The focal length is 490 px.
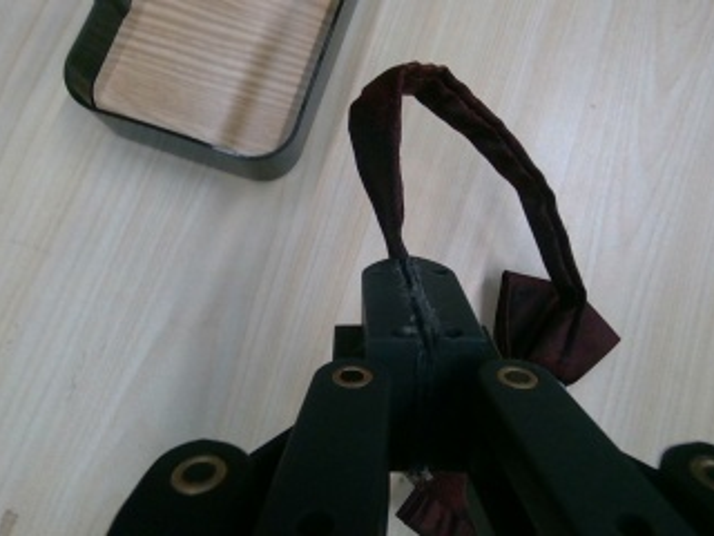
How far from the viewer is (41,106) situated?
224mm

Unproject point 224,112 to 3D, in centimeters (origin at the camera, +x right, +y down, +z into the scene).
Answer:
(-6.0, -7.0, 21.9)

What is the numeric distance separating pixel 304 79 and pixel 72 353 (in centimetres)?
15.9

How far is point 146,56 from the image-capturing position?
8.66 inches

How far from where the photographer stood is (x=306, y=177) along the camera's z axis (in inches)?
8.88

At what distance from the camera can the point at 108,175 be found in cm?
22.1

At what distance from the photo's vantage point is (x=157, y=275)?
0.22 m

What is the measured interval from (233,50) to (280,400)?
0.526 feet

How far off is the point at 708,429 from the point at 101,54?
32.2cm

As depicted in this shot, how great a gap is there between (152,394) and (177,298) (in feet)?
0.14

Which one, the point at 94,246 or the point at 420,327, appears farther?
the point at 94,246

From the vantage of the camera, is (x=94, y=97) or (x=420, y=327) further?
(x=94, y=97)

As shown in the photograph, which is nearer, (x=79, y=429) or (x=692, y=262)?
(x=79, y=429)

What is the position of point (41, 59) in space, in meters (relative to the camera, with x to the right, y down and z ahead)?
(-0.149, -0.098, 0.228)

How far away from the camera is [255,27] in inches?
8.87

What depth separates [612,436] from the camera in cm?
21.6

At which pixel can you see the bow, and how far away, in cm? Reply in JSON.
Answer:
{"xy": [545, 324], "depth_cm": 20.3}

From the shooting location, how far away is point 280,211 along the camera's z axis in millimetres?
223
